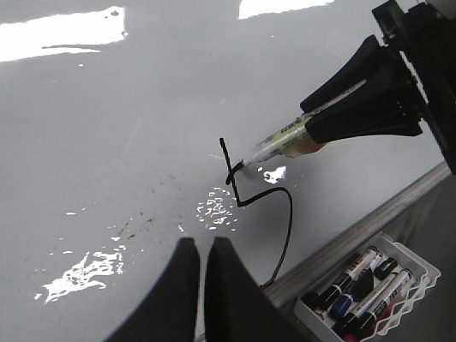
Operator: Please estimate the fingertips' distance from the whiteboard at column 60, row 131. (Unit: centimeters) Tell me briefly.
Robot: Approximately 18.8 cm.
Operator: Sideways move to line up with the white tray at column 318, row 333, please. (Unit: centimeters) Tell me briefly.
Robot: 13.7 cm to the right.
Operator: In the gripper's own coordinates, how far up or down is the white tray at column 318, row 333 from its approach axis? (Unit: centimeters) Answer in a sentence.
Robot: It's 30.6 cm down.
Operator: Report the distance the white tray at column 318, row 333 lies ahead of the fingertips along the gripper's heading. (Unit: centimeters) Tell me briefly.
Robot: Roughly 29.4 cm.
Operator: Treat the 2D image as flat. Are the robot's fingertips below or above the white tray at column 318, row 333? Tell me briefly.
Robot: In the 2D image, the robot's fingertips are above the white tray at column 318, row 333.
